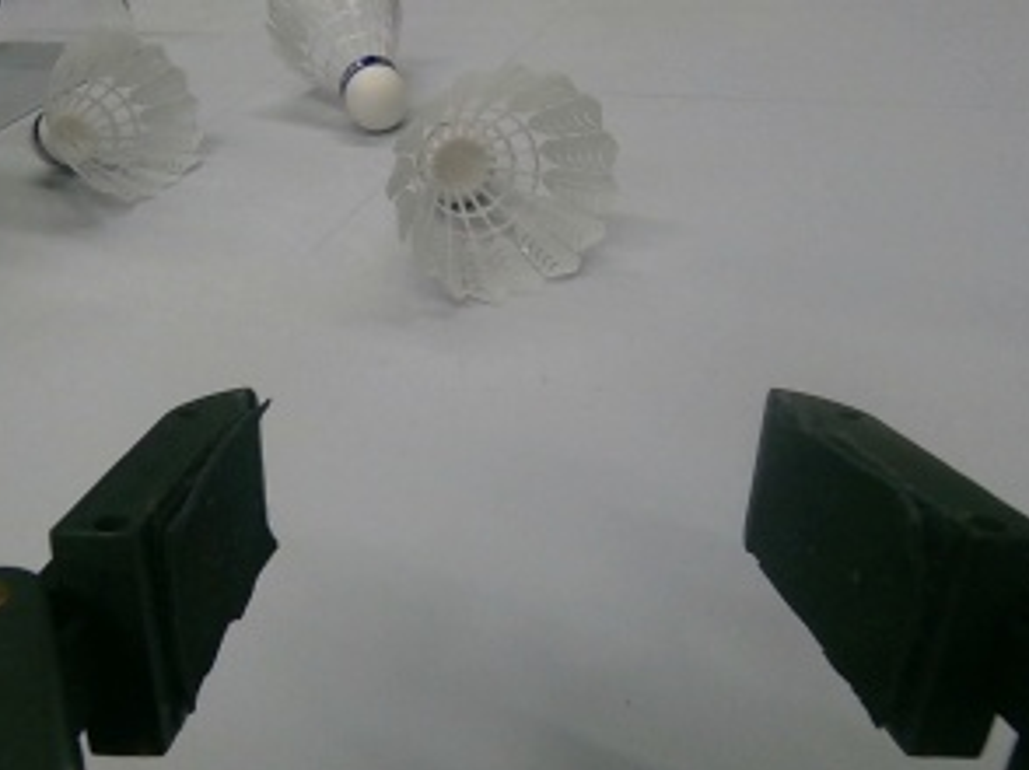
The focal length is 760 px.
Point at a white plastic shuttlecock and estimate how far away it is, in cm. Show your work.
Location: (502, 187)
Edge pixels: (401, 216), (615, 141)
Size in the image = √((615 − 401)² + (216 − 141)²) = 227 px
True size ≈ 6.4 cm
Depth = focal length × true size ÷ size in the image = 760 × 6.4 ÷ 227 = 21.4 cm
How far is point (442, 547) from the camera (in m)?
0.16
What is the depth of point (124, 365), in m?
0.23
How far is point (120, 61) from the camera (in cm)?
31.0
